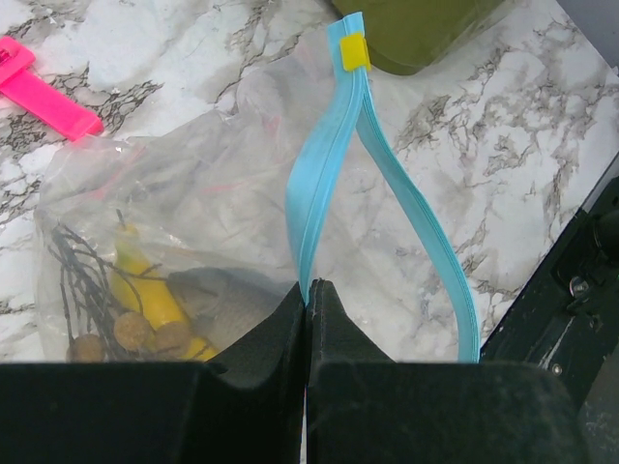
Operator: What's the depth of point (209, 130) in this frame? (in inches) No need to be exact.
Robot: It's roughly 15 in from the lens.
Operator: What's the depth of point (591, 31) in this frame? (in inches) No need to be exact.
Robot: It's roughly 24 in from the lens.
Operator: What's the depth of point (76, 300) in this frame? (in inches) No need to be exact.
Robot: It's roughly 12 in from the lens.
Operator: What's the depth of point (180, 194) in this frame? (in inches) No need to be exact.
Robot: It's roughly 14 in from the lens.
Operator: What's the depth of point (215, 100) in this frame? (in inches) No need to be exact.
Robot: It's roughly 15 in from the lens.
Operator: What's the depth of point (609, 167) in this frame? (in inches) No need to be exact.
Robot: It's roughly 21 in from the lens.
